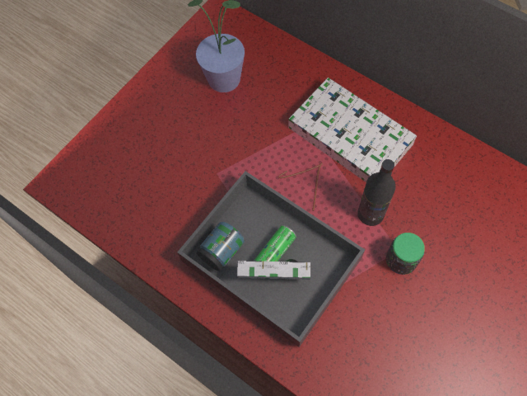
From where the picture was taken, pixel (398, 138) is about 1.72 meters away.
The jar at (405, 253) is at a depth of 1.52 meters.
The box at (350, 129) has a depth from the camera of 1.74 meters.
